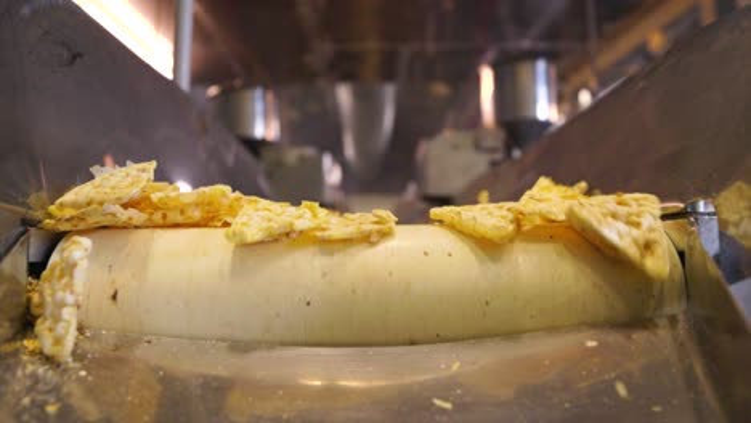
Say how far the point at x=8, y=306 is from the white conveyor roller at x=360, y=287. approximately 13.2 centimetres
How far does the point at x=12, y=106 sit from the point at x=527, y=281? approximately 21.8 centimetres
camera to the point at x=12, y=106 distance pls approximately 24.8 centimetres
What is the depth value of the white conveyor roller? approximately 24.5 centimetres
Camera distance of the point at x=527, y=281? approximately 25.4 centimetres
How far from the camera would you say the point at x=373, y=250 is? approximately 25.1 centimetres
